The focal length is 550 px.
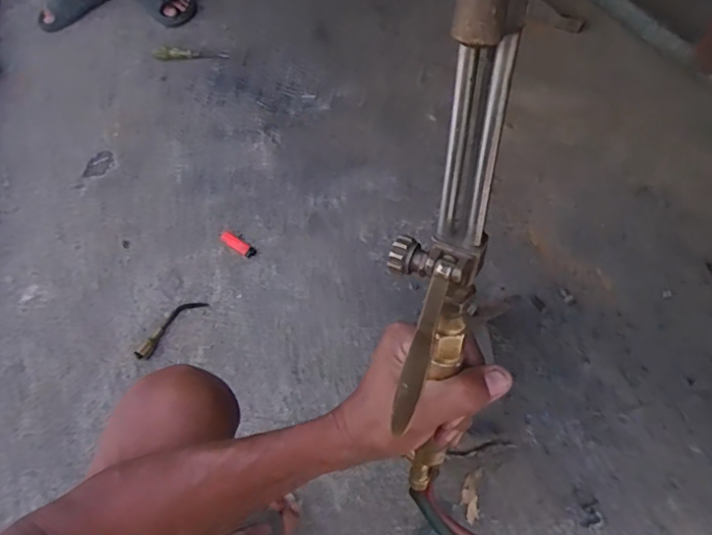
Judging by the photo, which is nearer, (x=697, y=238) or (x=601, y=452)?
(x=601, y=452)

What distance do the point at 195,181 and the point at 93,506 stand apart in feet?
2.90

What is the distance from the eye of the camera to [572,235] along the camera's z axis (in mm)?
1115

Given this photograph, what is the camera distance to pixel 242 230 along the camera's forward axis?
109.8 centimetres

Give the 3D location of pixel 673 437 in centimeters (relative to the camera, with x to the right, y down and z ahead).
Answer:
(53.4, 28.6, 92.5)

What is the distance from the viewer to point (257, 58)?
138.9 cm

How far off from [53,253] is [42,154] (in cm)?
29.4

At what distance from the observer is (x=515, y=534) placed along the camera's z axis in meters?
0.83

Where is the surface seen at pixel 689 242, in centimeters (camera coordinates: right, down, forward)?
(68.4, -5.1, 112.5)

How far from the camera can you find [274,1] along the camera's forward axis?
1.56m

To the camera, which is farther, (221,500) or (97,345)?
(97,345)

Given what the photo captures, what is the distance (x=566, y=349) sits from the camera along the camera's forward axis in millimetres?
998

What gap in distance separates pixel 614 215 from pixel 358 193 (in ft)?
1.75

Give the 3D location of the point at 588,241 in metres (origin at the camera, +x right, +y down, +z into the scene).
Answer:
(0.471, -0.053, 1.112)

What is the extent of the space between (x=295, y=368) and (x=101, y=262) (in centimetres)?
42.8

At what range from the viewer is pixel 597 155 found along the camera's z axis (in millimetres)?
1254

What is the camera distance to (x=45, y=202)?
1.15 metres

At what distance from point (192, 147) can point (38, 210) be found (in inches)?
13.40

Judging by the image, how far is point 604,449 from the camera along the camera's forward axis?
912 millimetres

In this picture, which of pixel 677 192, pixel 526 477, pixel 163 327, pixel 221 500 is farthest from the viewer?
pixel 677 192

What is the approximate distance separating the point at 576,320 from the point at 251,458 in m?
0.82

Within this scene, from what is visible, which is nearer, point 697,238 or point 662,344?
point 662,344

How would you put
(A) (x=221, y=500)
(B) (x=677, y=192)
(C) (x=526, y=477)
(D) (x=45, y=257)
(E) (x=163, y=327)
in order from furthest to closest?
(B) (x=677, y=192) > (D) (x=45, y=257) > (E) (x=163, y=327) > (C) (x=526, y=477) > (A) (x=221, y=500)
